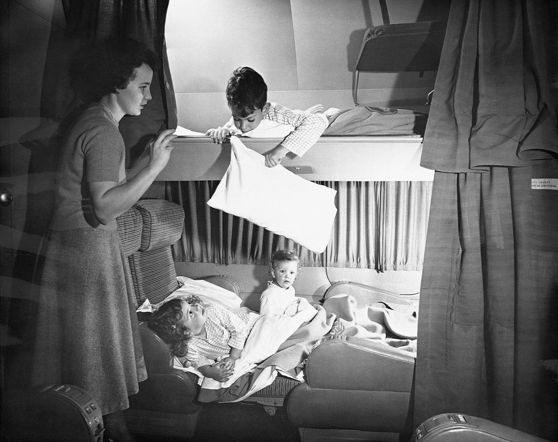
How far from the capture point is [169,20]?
4.52 feet

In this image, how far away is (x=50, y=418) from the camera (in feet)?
4.39

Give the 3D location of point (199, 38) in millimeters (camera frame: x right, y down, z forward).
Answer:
(-274, -633, 1386)

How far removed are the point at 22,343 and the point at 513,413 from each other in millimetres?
1706

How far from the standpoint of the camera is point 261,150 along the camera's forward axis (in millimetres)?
1415

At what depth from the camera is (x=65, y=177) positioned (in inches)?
53.2

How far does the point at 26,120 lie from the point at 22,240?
41 centimetres

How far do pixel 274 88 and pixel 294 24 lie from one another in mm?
220

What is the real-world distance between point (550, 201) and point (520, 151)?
208 mm

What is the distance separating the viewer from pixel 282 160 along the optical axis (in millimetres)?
1415

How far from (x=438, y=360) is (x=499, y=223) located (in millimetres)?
513

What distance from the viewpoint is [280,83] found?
4.56 feet

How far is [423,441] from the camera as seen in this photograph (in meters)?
1.18

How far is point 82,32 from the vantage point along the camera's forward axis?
139 centimetres

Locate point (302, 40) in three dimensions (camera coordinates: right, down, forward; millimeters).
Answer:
(81, -617, 1370)

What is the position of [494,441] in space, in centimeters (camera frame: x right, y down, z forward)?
(63, 64, 117)

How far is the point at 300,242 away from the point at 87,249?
2.42 ft

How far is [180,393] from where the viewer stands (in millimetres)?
1436
